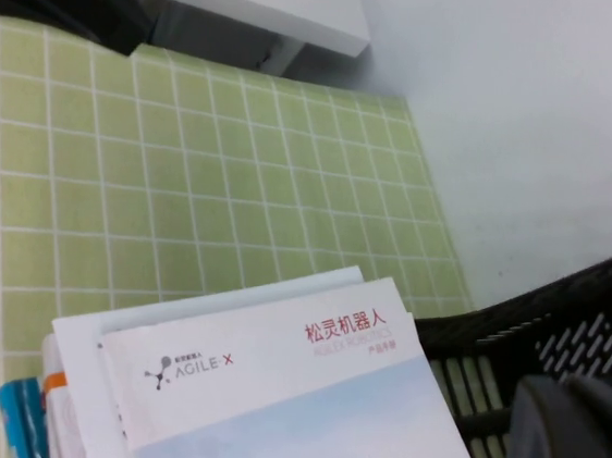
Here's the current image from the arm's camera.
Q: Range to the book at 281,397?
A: Approx. 0.364 meters
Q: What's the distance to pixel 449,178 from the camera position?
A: Approx. 0.764 meters
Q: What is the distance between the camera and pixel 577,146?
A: Approx. 0.631 meters
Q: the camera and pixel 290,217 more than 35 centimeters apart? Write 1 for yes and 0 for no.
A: 1
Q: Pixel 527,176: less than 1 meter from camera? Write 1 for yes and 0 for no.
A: 1
